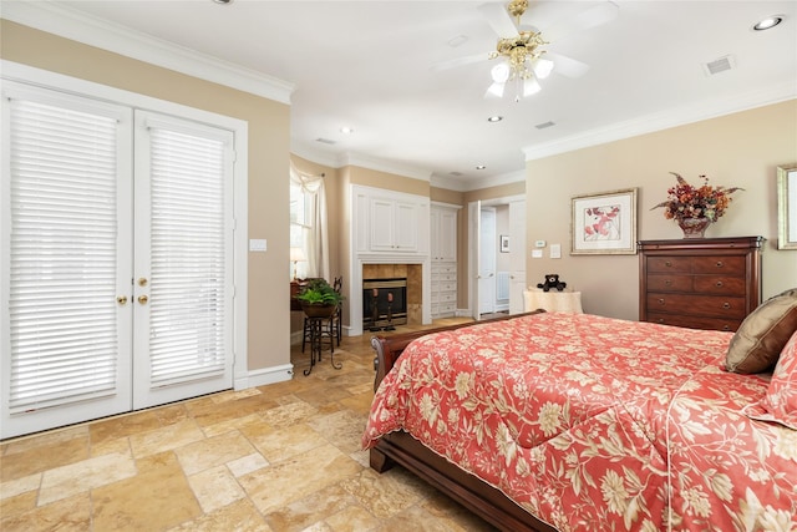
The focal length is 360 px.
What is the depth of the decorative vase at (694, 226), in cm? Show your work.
Endpoints: (677, 224), (712, 223)
Physical size ≈ 33.4 cm
Size in the image = √((712 - 677)² + (224 - 223)²) = 35 px
Distance = focal length · physical size / size in the image = 360 · 33.4 / 35 = 343.5 cm
